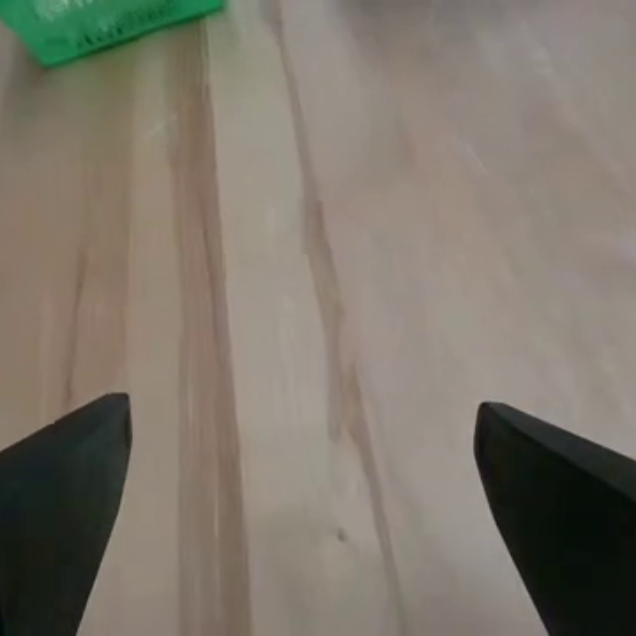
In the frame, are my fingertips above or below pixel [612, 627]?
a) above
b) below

a)

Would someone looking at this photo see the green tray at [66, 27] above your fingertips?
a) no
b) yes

b)

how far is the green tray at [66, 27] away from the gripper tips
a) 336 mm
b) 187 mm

a)

